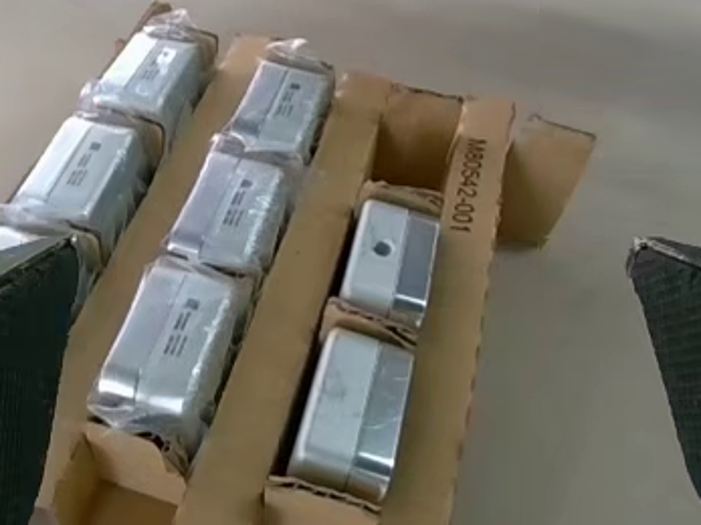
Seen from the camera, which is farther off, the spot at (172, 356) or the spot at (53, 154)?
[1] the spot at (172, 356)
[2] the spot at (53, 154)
[2]
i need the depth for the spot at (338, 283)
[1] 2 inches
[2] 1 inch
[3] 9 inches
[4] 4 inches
[3]
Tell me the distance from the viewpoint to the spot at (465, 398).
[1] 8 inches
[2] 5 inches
[1]
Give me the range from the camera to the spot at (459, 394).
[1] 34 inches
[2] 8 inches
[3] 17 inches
[2]
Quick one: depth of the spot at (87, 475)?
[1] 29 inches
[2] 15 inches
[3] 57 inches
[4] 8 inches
[4]
